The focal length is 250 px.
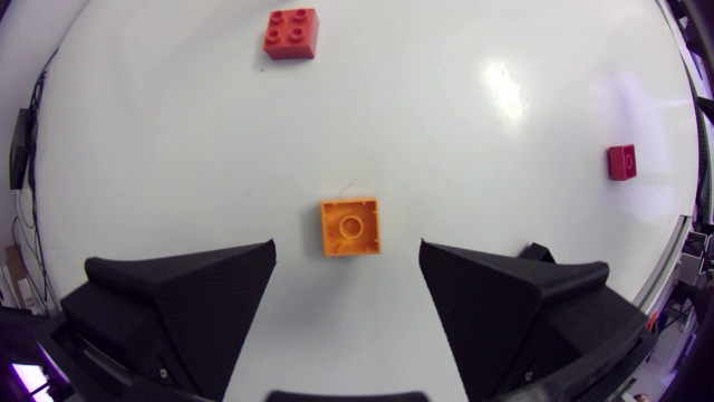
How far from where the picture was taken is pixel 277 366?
170 millimetres

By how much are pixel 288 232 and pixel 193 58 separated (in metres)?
0.163

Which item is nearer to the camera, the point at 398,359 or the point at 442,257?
the point at 442,257

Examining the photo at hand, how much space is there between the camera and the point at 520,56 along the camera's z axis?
0.475 ft

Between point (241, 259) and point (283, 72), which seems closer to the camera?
point (241, 259)

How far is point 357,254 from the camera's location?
138mm

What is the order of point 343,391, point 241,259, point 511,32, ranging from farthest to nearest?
1. point 343,391
2. point 511,32
3. point 241,259

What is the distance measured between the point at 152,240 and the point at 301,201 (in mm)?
152

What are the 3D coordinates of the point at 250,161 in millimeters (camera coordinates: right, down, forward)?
(-66, -14, 164)

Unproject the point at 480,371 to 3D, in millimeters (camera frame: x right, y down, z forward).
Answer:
(40, 57, 52)

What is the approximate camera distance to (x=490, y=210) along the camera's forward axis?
0.500 feet

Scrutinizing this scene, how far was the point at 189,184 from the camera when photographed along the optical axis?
0.553ft

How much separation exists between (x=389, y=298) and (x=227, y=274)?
0.125 m

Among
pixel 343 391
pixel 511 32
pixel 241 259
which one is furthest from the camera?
pixel 343 391

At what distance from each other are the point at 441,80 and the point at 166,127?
0.215 metres

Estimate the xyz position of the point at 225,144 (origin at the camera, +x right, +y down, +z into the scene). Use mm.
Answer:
(-86, -27, 165)

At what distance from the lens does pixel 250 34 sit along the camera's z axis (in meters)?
0.160

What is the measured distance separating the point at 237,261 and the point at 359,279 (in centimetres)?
10.5

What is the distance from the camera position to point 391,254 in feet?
0.522

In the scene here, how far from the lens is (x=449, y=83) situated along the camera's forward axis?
151 millimetres

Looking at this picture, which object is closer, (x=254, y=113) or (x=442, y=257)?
(x=442, y=257)

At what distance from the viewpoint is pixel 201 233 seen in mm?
169

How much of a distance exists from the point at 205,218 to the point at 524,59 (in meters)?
0.276
